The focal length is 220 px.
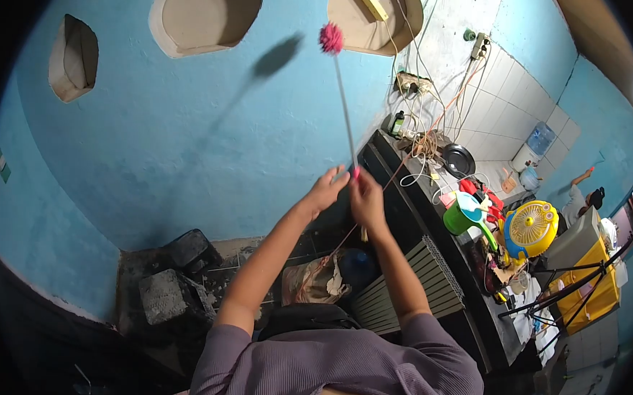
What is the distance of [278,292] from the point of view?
55.14 inches

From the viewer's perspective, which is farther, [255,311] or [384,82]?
[384,82]

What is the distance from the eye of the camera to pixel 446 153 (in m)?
1.01

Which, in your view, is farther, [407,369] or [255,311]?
[255,311]

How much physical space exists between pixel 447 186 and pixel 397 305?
693mm

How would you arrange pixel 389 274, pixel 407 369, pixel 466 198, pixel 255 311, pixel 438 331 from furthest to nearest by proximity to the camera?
1. pixel 466 198
2. pixel 389 274
3. pixel 255 311
4. pixel 438 331
5. pixel 407 369

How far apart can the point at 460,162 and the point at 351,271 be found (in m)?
0.89

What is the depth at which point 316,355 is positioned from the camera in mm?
263

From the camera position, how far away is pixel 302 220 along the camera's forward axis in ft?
1.38

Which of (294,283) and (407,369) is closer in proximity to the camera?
(407,369)

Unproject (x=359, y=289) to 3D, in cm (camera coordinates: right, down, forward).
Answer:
(26.0, 57.1, 127.8)

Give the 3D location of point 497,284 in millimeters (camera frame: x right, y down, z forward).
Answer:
(648, 315, 551)

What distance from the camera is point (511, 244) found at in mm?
584

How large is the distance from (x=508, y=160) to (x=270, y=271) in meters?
2.73

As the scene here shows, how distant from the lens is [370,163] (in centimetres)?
117.6

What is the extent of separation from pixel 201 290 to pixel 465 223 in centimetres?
148.5

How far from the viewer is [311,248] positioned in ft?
5.43

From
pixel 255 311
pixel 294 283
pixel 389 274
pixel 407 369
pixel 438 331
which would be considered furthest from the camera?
pixel 294 283

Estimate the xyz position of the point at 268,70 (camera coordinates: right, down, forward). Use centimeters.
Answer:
(-19.0, -48.7, 73.9)

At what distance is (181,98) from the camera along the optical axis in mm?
711

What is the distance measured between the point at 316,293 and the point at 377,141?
90.7 centimetres

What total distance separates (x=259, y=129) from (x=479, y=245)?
3.397ft

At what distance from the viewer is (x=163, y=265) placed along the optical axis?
1.33 metres
